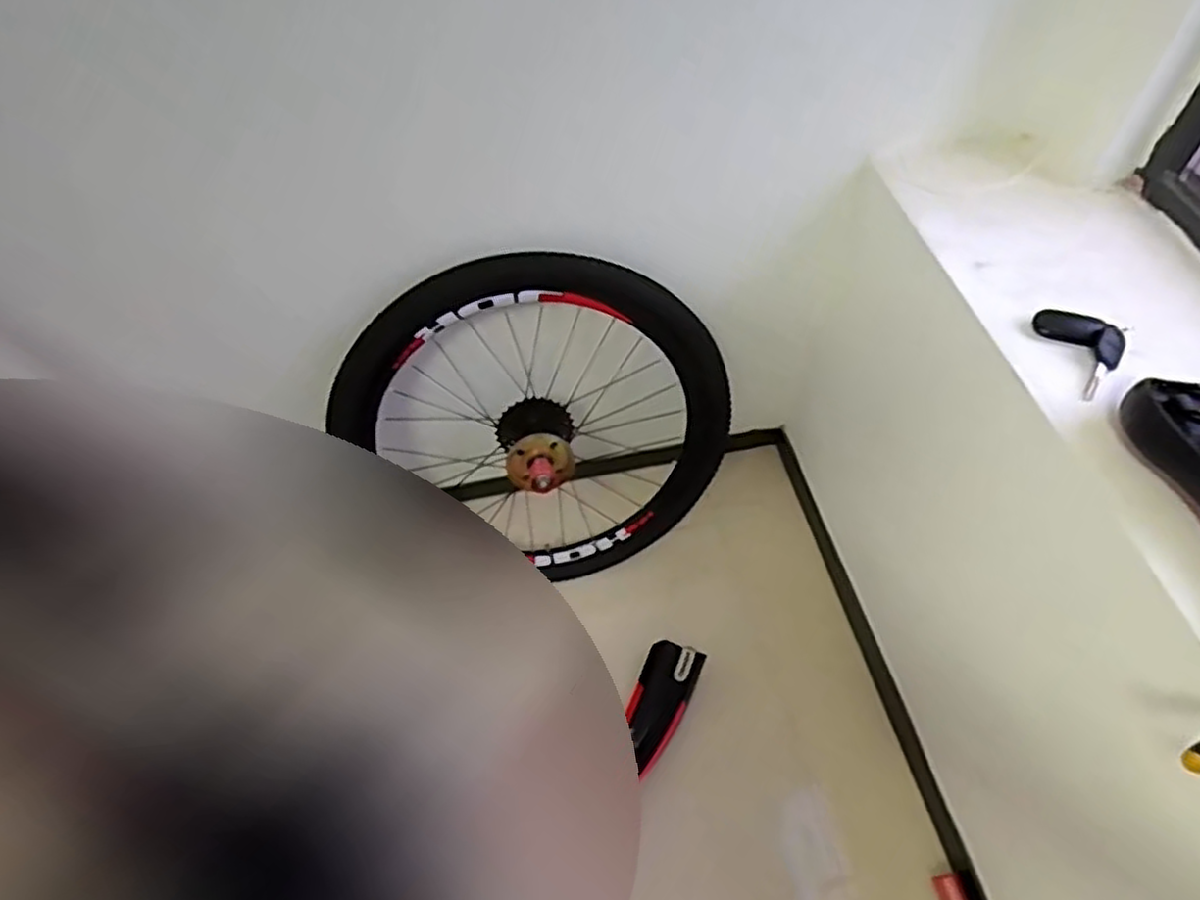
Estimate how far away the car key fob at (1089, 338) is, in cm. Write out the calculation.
Opposite edges: (1035, 313), (1095, 394)
Actual size ≈ 9.1 cm
Size in the image = sqrt((1095 - 1035)^2 + (394 - 313)^2) = 101 px
Focal length ≈ 740 px
Distance = focal length * actual size / size in the image = 740 * 9.1 / 101 = 66.7 cm
